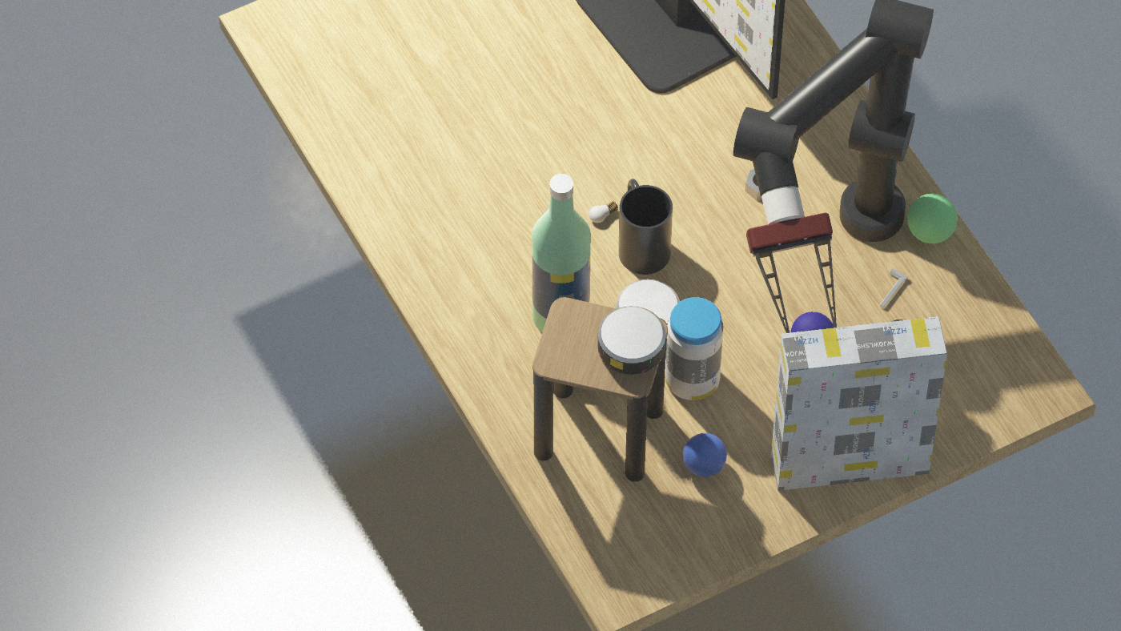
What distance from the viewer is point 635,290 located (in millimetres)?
5355

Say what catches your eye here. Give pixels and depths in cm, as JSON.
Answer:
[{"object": "box", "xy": [857, 403], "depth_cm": 507.2}, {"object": "bulb", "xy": [602, 211], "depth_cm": 544.1}]

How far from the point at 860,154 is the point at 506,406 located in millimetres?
571

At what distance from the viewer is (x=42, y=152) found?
6299 mm

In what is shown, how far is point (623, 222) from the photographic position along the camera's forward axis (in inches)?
210.16

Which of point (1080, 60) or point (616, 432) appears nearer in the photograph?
point (616, 432)

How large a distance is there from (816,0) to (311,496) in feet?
3.94

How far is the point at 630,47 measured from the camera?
5.61 meters

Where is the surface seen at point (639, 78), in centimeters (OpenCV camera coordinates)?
(10.8, -32.5, 558.4)

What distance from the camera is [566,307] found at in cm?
513.8

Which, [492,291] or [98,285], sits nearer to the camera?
[492,291]

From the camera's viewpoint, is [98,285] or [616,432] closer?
[616,432]

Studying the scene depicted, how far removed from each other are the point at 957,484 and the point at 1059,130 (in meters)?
0.67

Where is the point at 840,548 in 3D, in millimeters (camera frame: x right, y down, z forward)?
(407, 340, 5913)

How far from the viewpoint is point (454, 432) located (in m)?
6.02

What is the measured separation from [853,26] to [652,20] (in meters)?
0.87

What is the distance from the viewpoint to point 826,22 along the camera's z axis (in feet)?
21.14

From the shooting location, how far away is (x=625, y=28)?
5624mm
